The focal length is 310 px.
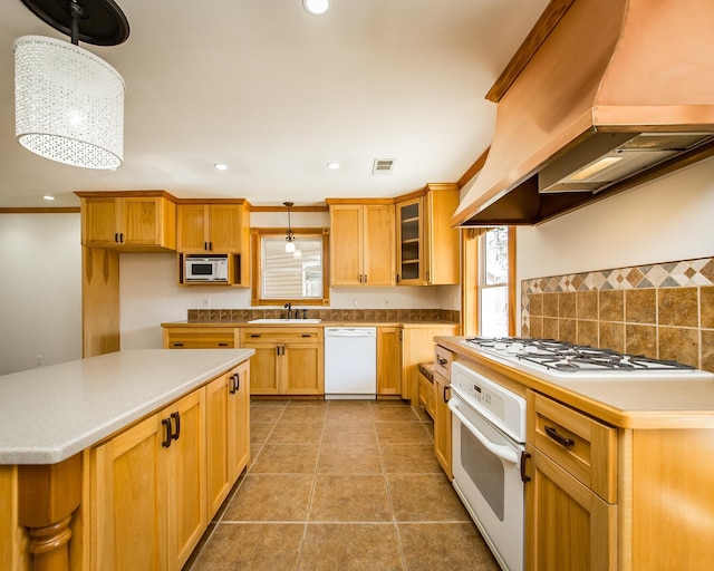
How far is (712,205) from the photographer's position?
3.45ft

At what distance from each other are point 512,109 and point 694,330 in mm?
1179

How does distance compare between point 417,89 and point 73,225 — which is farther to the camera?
point 73,225

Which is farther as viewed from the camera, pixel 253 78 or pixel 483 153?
pixel 483 153

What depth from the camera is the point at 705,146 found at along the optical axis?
1.03 meters

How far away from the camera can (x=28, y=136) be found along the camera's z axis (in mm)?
1231

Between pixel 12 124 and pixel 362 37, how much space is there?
254 centimetres

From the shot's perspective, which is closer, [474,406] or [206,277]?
[474,406]

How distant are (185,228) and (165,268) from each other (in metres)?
0.77

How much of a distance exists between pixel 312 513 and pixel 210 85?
2465 millimetres

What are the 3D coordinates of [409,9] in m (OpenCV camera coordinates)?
(0.22, -1.13, 1.27)

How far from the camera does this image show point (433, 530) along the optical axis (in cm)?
160

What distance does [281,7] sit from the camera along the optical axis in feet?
4.12

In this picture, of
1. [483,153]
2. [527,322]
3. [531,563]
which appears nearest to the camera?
[531,563]

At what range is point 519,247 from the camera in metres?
2.23

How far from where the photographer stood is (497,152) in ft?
4.99

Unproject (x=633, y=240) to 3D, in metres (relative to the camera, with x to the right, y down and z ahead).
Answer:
(1.19, -0.20, 1.34)

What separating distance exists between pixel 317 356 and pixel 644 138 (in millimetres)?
3226

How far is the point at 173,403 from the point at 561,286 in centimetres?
203

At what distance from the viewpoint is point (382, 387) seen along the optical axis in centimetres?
357

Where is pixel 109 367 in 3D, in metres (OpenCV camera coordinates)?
(-1.18, 0.39, 1.48)

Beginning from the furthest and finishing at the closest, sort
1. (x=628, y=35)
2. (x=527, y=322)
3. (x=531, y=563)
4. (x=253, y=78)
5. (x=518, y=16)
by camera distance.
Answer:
1. (x=527, y=322)
2. (x=253, y=78)
3. (x=518, y=16)
4. (x=531, y=563)
5. (x=628, y=35)

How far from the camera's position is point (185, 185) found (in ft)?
11.0
